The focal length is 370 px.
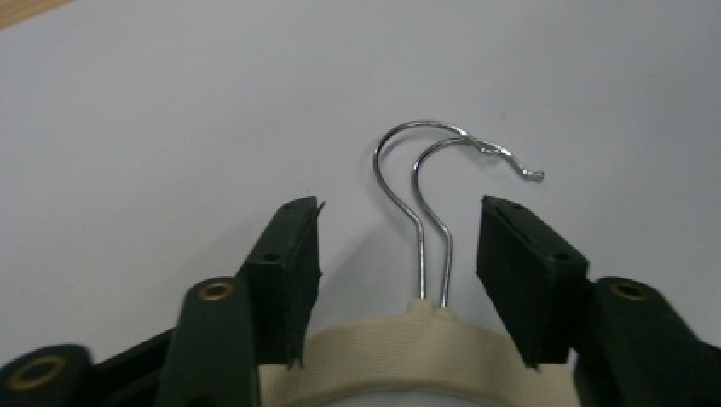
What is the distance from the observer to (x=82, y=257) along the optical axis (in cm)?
12.8

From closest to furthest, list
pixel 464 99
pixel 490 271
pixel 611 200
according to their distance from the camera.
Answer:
pixel 490 271
pixel 611 200
pixel 464 99

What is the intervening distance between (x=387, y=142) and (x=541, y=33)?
0.119 m

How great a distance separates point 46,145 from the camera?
6.00 inches

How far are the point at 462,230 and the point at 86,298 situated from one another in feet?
0.428

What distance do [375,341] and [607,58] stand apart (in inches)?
7.41

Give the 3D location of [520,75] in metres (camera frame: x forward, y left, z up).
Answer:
(0.183, -0.080, 0.064)

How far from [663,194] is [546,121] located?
54 mm

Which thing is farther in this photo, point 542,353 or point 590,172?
point 590,172

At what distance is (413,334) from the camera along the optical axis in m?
0.115

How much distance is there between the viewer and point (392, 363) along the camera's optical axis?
11.1 centimetres

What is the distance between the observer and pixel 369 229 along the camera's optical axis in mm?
136

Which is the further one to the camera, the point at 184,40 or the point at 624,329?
the point at 184,40

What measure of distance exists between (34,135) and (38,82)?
34 mm

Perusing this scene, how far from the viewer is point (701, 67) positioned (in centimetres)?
18.9

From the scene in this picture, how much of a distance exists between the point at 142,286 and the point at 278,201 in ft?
0.176

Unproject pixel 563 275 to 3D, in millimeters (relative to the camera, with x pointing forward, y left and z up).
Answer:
(68, -38, -13)

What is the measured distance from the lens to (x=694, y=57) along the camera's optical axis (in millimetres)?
193

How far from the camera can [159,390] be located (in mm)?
47

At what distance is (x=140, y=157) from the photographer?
0.494 ft

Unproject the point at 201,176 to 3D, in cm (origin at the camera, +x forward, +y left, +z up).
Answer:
(14.7, 6.3, 1.1)

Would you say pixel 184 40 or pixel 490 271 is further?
pixel 184 40

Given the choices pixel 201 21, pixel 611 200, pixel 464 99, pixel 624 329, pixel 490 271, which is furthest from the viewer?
pixel 201 21
